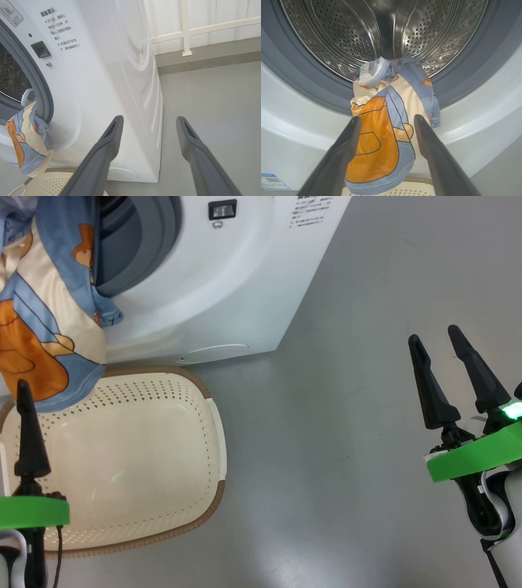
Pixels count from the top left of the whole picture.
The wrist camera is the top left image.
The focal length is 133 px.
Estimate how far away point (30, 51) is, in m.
0.187
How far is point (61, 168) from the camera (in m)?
0.391
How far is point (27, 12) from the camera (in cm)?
13.5
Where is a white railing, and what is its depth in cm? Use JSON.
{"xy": [186, 33], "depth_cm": 77.0}
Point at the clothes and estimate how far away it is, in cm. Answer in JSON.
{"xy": [26, 141], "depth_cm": 28.3}
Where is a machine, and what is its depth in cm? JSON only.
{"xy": [113, 67], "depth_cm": 18.5}
